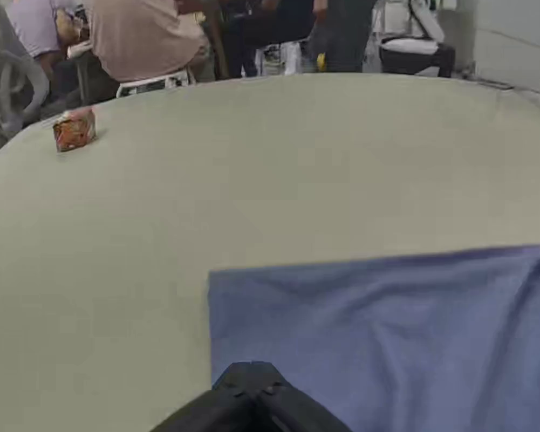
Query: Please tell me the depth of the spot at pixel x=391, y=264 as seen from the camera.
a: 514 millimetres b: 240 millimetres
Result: b
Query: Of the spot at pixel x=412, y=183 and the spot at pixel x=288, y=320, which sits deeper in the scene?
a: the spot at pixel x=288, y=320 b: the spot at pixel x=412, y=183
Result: b
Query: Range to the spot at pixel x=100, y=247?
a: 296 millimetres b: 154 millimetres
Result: a
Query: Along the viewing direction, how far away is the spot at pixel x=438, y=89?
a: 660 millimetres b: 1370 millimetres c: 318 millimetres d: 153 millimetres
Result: a
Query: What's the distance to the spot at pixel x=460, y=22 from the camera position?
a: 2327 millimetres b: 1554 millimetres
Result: a
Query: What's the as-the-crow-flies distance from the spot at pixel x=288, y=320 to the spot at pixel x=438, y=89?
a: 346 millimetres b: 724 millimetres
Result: b
